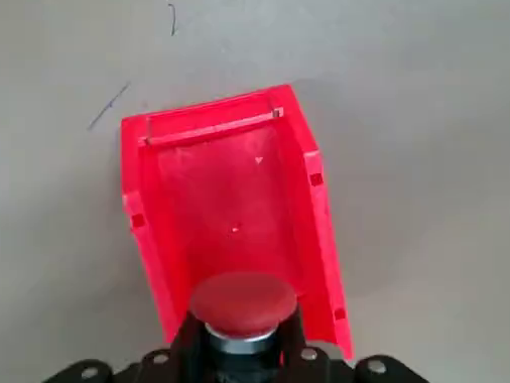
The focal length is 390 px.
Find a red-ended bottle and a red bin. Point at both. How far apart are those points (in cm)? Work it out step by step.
Red-ended bottle: at (244, 305), depth ~ 13.1 cm
Red bin: at (232, 202), depth ~ 27.4 cm
Difference in the image plane ~ 3.3 cm
Depth difference = 27.4 - 13.1 = 14.3 cm
Straight-line distance = sqrt(difference in the image plane**2 + depth difference**2) = sqrt(3.3**2 + 14.3**2) = 14.7 cm
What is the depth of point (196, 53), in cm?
26.3
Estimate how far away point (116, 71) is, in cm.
25.9
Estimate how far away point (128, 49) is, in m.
0.258
